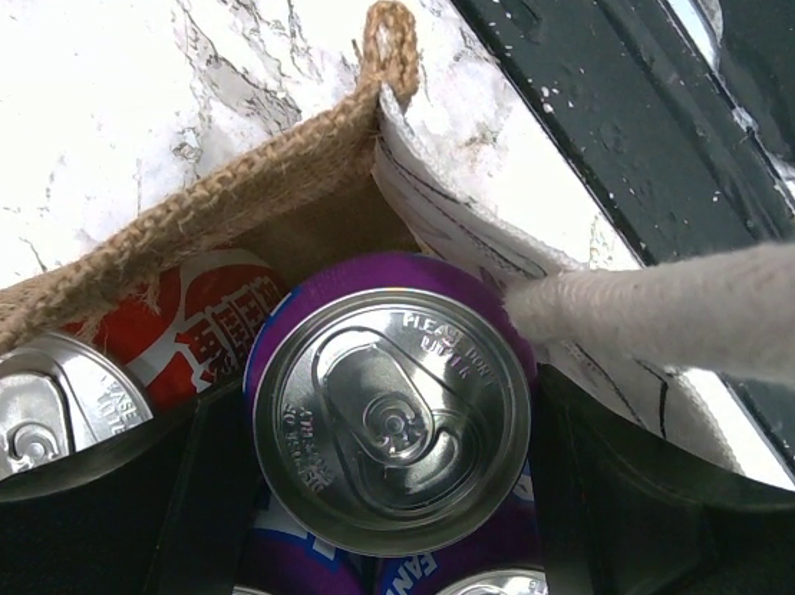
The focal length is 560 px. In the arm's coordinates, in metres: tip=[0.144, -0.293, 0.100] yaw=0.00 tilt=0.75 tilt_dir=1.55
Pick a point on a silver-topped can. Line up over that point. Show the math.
Silver-topped can: pixel (392, 366)
Spot straight below the gripper: (397, 378)
Offset right in the image ≈ 0.000 m
Offset up in the image ≈ 0.012 m
Image right, in the arm's axes = (cos(yaw), sin(yaw)) = (cos(0.00), sin(0.00)) = (1.000, 0.000)
Image up, in the arm's axes = (-sin(yaw), cos(yaw)) = (0.000, 1.000)
Move = offset right × image right + offset up × image up = 0.000 × (1.000, 0.000) + 0.012 × (0.000, 1.000) = (0.000, 0.012) m
New position = tip + move = (0.144, -0.293) + (0.000, 0.012) = (0.144, -0.281) m
Distance to move = √(0.000² + 0.012²) = 0.012 m
Lined up already (within 0.02 m)? 0.012 < 0.02, so yes
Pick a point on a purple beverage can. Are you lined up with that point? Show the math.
Purple beverage can: pixel (299, 591)
Spot straight below the gripper: (397, 378)
Offset right in the image ≈ -0.021 m
Offset up in the image ≈ -0.040 m
Image right, in the arm's axes = (cos(yaw), sin(yaw)) = (cos(0.00), sin(0.00)) = (1.000, 0.000)
Image up, in the arm's axes = (-sin(yaw), cos(yaw)) = (0.000, 1.000)
Move = offset right × image right + offset up × image up = -0.021 × (1.000, 0.000) + (-0.040) × (0.000, 1.000) = (-0.021, -0.040) m
New position = tip + move = (0.144, -0.293) + (-0.021, -0.040) = (0.123, -0.333) m
Distance to move = √((-0.021)² + (-0.040)²) = 0.045 m
Lined up (within 0.02 m)? 0.045 ≥ 0.02, so no
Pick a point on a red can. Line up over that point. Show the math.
Red can: pixel (178, 344)
Spot straight below the gripper: (397, 378)
Offset right in the image ≈ -0.050 m
Offset up in the image ≈ 0.012 m
Image right, in the arm's axes = (cos(yaw), sin(yaw)) = (cos(0.00), sin(0.00)) = (1.000, 0.000)
Image up, in the arm's axes = (-sin(yaw), cos(yaw)) = (0.000, 1.000)
Move = offset right × image right + offset up × image up = -0.050 × (1.000, 0.000) + 0.012 × (0.000, 1.000) = (-0.050, 0.012) m
New position = tip + move = (0.144, -0.293) + (-0.050, 0.012) = (0.094, -0.281) m
Distance to move = √((-0.050)² + 0.012²) = 0.051 m
Lined up already (within 0.02 m)? 0.051 ≥ 0.02, so no
